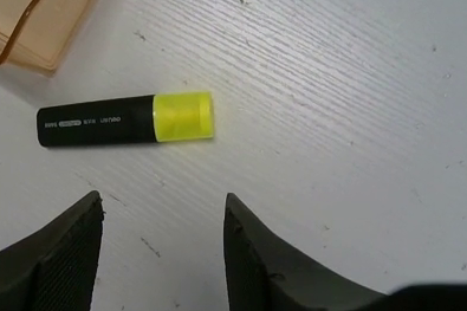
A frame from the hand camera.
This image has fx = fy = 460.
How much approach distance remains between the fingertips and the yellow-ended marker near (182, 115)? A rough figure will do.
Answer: 4 inches
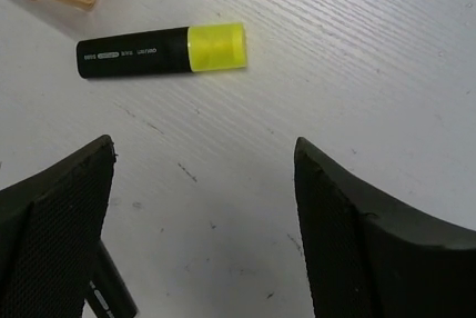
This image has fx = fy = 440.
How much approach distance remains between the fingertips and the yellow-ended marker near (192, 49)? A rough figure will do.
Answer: 4 inches
